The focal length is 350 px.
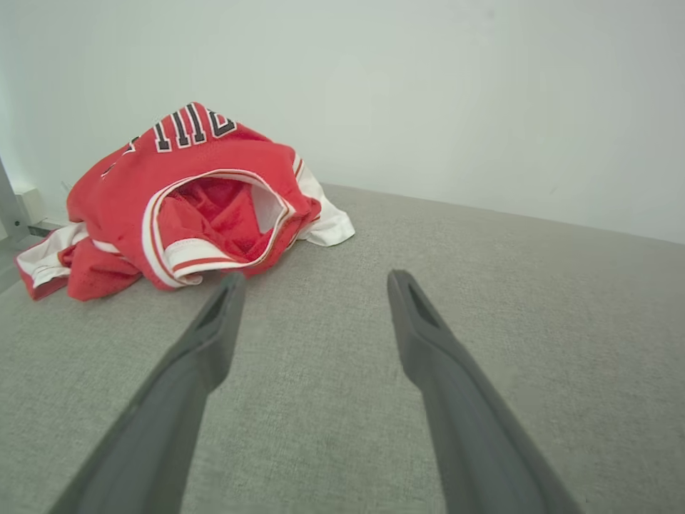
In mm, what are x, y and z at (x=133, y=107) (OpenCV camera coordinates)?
(-426, -308, 676)

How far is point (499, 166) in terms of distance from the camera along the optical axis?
2.127 feet

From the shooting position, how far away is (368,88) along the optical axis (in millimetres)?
617

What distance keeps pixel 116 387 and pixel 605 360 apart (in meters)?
0.338

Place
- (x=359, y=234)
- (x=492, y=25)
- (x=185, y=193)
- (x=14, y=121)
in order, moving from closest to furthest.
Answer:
(x=185, y=193) → (x=359, y=234) → (x=492, y=25) → (x=14, y=121)

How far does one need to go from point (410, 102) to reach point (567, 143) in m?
0.276

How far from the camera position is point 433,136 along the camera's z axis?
640 millimetres

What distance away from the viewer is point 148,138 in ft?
1.034

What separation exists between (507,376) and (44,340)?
32.6 cm

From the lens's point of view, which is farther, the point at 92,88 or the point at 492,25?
the point at 92,88

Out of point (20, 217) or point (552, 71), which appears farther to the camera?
point (20, 217)

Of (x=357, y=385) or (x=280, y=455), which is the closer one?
(x=280, y=455)

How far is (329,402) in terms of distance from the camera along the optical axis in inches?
8.23

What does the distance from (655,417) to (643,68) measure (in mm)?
579

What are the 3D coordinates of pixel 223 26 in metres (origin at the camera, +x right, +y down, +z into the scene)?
(-0.207, -0.405, 0.595)

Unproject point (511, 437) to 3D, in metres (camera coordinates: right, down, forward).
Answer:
(0.029, 0.031, 0.059)

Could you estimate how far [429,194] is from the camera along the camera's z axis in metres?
0.685

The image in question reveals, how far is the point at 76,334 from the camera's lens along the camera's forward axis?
22.9 cm

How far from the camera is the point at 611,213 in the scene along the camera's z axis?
25.98 inches

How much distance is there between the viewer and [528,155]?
0.634m

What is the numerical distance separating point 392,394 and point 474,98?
0.557 meters

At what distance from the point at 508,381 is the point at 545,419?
2.9 centimetres

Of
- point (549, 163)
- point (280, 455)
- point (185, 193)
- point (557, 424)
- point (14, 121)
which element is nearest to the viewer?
point (280, 455)
